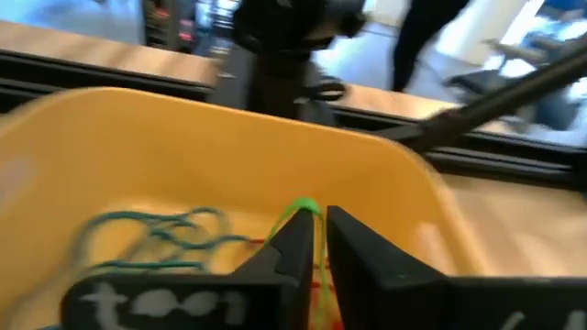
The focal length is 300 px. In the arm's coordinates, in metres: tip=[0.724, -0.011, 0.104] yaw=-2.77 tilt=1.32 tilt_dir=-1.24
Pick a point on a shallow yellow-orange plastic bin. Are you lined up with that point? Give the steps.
Shallow yellow-orange plastic bin: at (138, 157)
Where the gripper would land if it went straight down: below the image
Offset right in the image ≈ -0.103 m
Offset up in the image ≈ 0.077 m
Image right, in the arm's axes = (cos(yaw), sin(yaw)) = (cos(-2.77), sin(-2.77)) = (-0.932, -0.363)
Image up, in the arm's axes = (-sin(yaw), cos(yaw)) = (0.363, -0.932)
Move = offset right · image right + offset up · image up = -0.103 · (-0.932, -0.363) + 0.077 · (0.363, -0.932) = (0.124, -0.034) m
Goal = tip + move = (0.724, -0.011) + (0.124, -0.034) = (0.848, -0.045) m
Distance to move = √(0.124² + (-0.034)²) = 0.129 m
Lined up (within 0.02 m)? 0.129 ≥ 0.02, so no
